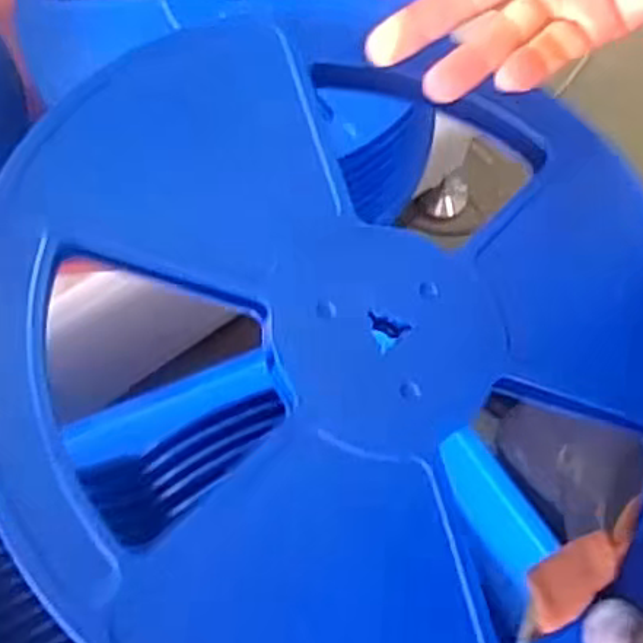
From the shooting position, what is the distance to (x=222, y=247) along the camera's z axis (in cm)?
36.2

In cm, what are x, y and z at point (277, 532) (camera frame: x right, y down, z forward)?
(-1.7, 8.0, 33.1)

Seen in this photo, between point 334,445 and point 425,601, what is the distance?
0.230 feet

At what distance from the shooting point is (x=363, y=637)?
12.82 inches

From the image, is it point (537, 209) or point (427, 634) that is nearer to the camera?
point (427, 634)

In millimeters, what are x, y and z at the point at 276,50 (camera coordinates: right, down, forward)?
(-21, -125, 406)

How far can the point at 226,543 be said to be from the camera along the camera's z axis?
0.322m

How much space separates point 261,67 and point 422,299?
0.130m

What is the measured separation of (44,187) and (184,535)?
0.484 ft

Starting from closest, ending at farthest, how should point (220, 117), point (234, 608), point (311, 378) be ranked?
point (234, 608), point (311, 378), point (220, 117)

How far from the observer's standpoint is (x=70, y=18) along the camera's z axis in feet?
2.213

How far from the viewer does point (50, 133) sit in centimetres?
35.9

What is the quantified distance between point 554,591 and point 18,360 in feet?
0.733

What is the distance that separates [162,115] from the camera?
38.1cm

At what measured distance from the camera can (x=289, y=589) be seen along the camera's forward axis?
0.325 m

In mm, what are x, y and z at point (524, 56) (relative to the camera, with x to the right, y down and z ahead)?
(82, -107, 354)

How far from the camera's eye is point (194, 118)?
1.263ft

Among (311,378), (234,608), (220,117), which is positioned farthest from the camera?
(220,117)

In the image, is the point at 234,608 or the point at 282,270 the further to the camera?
the point at 282,270

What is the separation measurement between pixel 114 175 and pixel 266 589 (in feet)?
0.579

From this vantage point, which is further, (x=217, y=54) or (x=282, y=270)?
(x=217, y=54)

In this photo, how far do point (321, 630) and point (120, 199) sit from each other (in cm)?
18.8

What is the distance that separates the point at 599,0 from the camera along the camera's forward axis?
0.365m
